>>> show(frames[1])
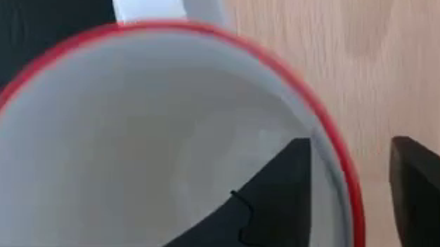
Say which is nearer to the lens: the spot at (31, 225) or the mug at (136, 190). The spot at (31, 225)
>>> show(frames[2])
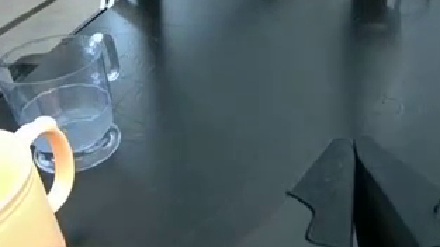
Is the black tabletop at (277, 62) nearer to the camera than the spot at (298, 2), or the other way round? The black tabletop at (277, 62)
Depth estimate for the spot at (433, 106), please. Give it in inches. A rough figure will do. 15 inches
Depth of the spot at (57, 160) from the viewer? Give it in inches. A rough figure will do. 12 inches
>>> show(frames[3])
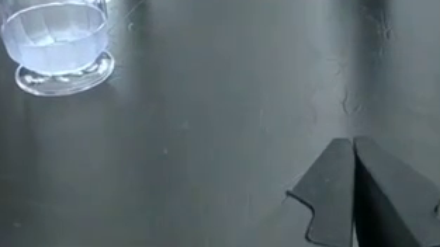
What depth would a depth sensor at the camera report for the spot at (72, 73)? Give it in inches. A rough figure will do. 13 inches
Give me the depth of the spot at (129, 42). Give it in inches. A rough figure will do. 16 inches
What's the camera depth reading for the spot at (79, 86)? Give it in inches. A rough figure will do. 13 inches
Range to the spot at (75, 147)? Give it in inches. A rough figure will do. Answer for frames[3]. 12 inches
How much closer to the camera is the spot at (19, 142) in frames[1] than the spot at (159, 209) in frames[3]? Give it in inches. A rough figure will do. 5 inches
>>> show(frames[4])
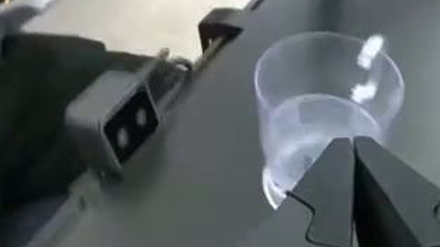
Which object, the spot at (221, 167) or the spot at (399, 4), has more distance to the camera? The spot at (399, 4)
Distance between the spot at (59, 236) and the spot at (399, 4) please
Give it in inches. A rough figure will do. 13 inches
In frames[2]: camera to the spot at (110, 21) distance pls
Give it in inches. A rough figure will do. 24 inches
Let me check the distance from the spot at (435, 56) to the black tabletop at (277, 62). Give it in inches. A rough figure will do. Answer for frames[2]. 7 inches
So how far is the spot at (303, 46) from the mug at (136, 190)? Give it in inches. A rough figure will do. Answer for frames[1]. 4 inches
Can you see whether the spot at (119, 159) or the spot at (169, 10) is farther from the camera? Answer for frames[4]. The spot at (169, 10)
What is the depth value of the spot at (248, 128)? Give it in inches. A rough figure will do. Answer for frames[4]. 12 inches
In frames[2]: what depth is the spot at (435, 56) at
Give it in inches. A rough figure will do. 18 inches
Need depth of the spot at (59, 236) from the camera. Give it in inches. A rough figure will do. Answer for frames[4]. 11 inches
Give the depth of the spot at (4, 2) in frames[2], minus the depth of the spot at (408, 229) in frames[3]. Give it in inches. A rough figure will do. 109 inches
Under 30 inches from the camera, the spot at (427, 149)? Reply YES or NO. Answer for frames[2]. YES
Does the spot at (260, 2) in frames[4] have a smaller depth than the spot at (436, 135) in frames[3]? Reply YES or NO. NO
